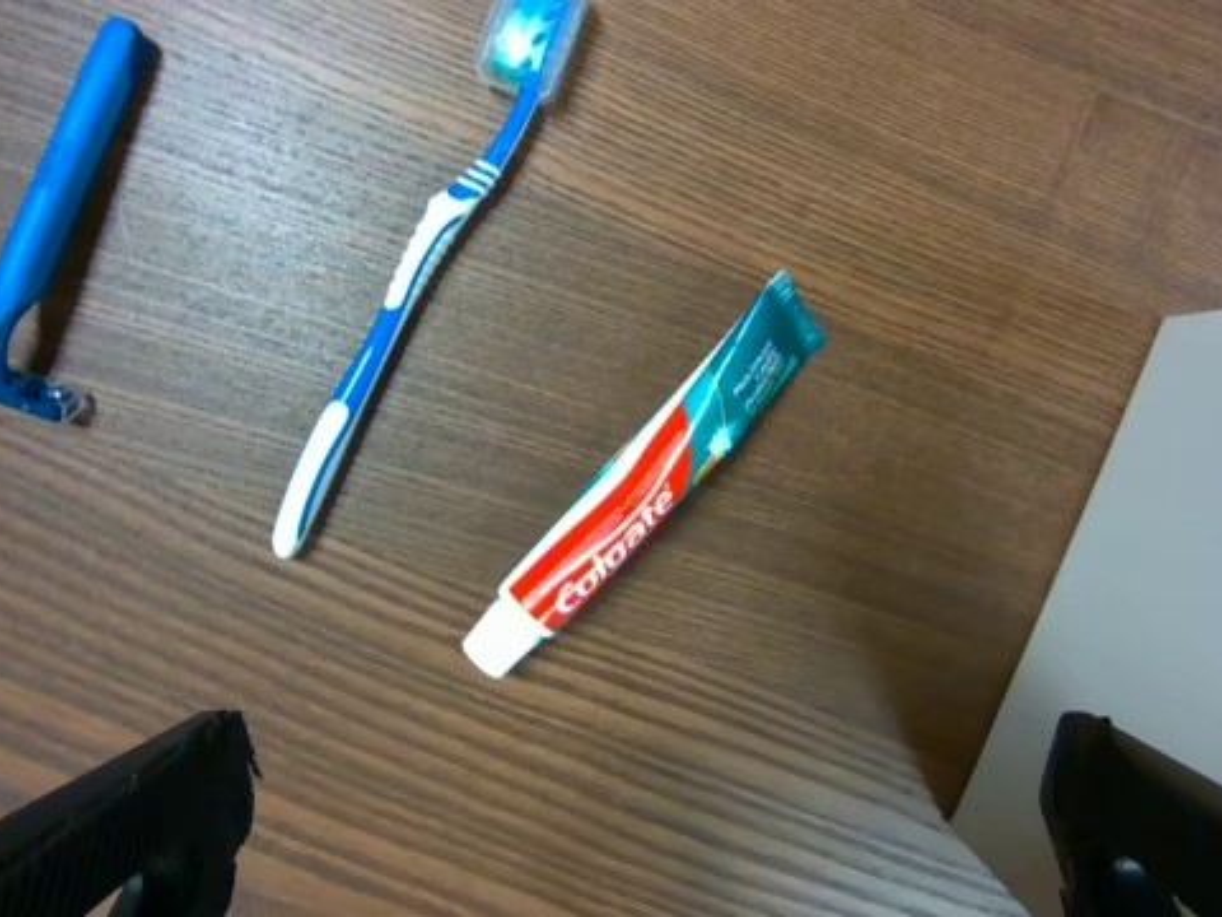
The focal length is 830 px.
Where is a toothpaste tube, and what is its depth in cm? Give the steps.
Pixel: (640, 485)
Opposite edges: (480, 669), (805, 307)
Size in pixels = √((805 − 480)² + (669 − 307)²) = 486 px
Real size ≈ 14.3 cm
Distance = focal length × real size / size in pixels = 830 × 14.3 / 486 = 24.4 cm
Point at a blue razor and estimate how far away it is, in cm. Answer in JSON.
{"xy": [31, 243], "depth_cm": 21.9}
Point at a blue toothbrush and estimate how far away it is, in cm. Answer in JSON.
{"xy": [403, 299], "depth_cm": 23.7}
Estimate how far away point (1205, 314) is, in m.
0.25
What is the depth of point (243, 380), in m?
0.24
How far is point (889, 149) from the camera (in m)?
0.26
